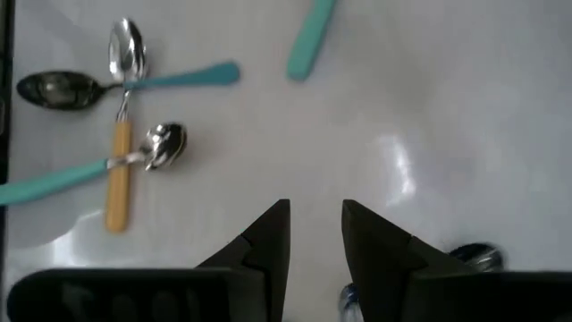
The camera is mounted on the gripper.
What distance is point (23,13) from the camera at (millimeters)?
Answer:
333 mm
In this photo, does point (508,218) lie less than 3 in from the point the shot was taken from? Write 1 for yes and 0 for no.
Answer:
0
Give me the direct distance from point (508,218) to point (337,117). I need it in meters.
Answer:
0.141 m
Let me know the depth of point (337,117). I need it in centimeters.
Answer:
23.9 cm
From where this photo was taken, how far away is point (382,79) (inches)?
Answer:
9.5 in
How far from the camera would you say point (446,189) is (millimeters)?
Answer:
211 mm
